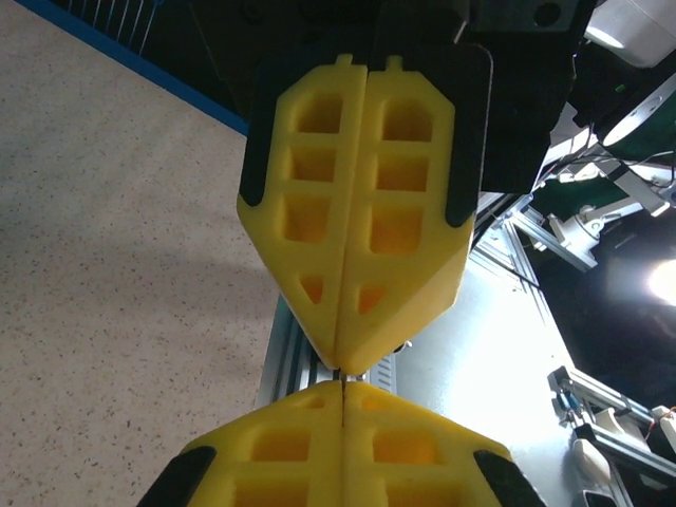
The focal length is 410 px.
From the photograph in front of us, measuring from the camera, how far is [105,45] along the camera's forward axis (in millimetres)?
616

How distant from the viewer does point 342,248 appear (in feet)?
0.275

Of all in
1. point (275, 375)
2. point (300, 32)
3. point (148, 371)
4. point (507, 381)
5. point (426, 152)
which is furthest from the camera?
point (507, 381)

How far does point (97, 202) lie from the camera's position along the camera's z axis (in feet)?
1.405

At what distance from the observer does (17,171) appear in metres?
0.398

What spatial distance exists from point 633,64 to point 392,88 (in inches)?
13.92

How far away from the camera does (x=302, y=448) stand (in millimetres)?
71

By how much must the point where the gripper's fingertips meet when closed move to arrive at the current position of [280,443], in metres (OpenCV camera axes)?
(-0.011, -0.001, -0.021)

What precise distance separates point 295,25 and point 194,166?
0.488 meters

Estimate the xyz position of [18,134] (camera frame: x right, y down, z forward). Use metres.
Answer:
(-0.335, -0.124, 0.426)

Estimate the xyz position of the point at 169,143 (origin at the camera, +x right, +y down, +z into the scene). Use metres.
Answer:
(-0.228, -0.149, 0.554)

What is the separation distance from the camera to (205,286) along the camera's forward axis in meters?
0.440

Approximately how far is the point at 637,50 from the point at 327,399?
1.184 feet

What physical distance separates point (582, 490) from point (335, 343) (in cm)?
69.3

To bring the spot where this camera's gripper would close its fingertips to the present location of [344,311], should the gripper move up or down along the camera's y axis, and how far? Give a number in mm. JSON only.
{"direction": "up", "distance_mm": 23}

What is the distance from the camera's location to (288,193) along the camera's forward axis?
0.289 ft

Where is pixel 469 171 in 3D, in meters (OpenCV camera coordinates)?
(0.026, -0.016, 0.082)

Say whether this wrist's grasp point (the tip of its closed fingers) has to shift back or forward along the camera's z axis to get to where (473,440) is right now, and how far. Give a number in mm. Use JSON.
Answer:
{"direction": "back", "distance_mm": 27}

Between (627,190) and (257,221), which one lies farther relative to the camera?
(627,190)

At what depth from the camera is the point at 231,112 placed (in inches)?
27.59

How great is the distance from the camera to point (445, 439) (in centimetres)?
6.6

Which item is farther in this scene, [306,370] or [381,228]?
[306,370]

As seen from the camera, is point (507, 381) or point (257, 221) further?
point (507, 381)

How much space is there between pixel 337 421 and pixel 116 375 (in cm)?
32.6

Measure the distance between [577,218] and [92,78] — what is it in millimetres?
1312

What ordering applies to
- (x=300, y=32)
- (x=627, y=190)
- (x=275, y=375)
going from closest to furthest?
(x=300, y=32) < (x=275, y=375) < (x=627, y=190)

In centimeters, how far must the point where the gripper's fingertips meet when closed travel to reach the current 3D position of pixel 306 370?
37.0
